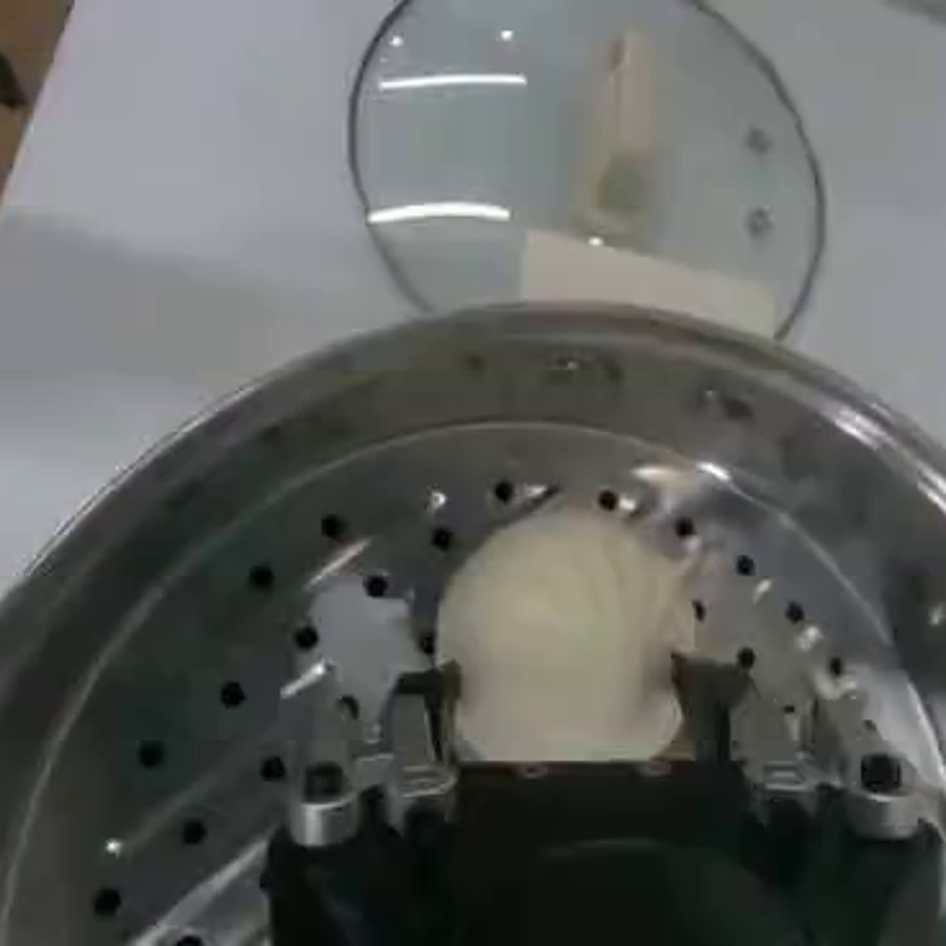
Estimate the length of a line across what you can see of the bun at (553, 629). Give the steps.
Physical span ≈ 6.6 cm
Endpoints: (437, 632), (694, 626)
Apparent span = √((694 - 437)² + (632 - 626)²) = 257 px
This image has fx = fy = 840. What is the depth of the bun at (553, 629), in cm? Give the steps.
Distance = focal length × physical span / apparent span = 840 × 6.6 / 257 = 21.6 cm
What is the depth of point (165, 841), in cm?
21.8
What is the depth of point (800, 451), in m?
0.236
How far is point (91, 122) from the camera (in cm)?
42.7
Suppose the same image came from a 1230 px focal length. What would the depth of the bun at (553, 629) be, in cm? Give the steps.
Distance = focal length × physical span / apparent span = 1230 × 6.6 / 257 = 31.6 cm
